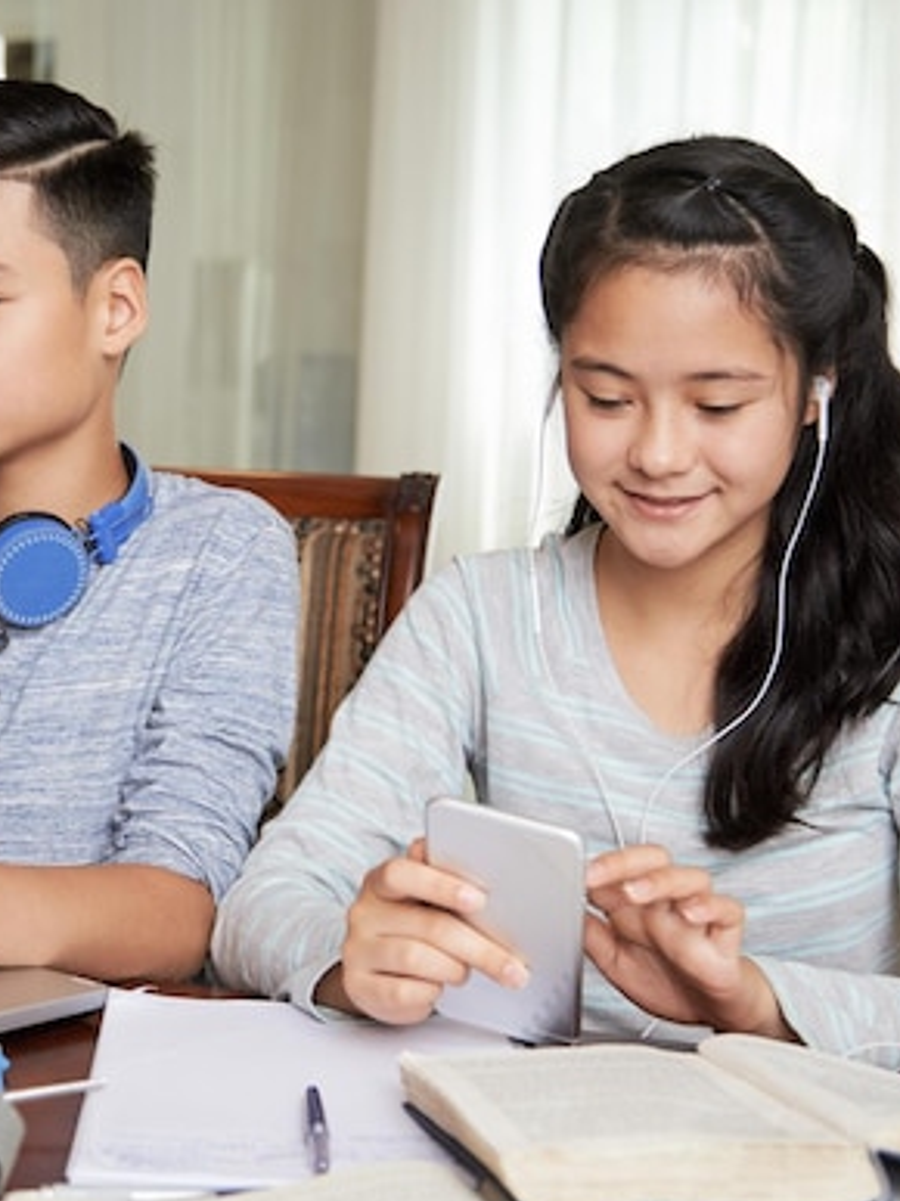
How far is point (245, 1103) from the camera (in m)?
0.83
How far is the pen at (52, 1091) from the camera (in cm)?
82.5
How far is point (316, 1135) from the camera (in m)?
0.77
